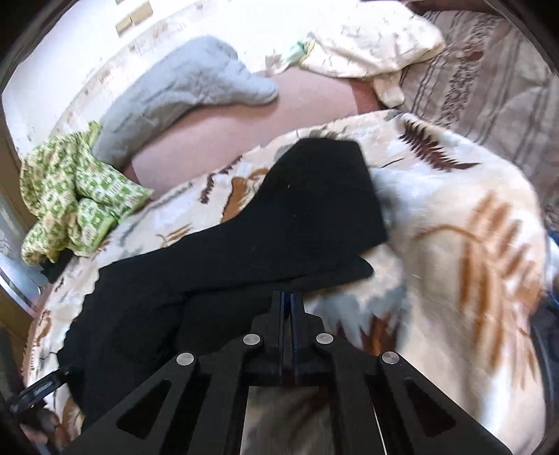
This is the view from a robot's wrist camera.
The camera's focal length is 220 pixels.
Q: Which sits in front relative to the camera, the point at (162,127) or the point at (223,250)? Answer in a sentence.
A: Comparing the point at (162,127) with the point at (223,250), the nearer to the camera is the point at (223,250).
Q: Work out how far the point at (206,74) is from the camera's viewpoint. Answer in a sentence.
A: Seen from the camera, the point at (206,74) lies at a depth of 0.34 m.
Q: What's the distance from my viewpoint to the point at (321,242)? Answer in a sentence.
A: The image puts the point at (321,242) at a depth of 0.18 m.
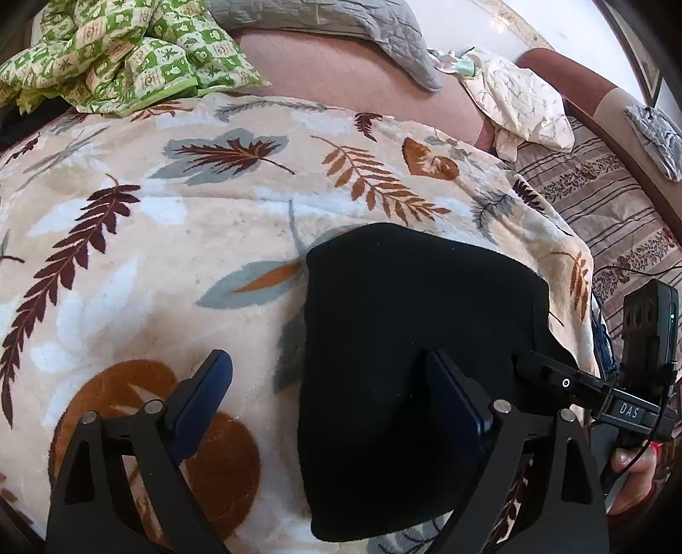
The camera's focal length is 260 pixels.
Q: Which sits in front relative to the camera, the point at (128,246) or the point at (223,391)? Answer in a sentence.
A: Comparing the point at (128,246) with the point at (223,391), the nearer to the camera is the point at (223,391).
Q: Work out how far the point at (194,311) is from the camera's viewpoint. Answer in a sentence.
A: Seen from the camera, the point at (194,311) lies at a depth of 0.14 m.
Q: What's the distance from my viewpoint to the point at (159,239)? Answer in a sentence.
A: The image puts the point at (159,239) at a depth of 0.16 m.
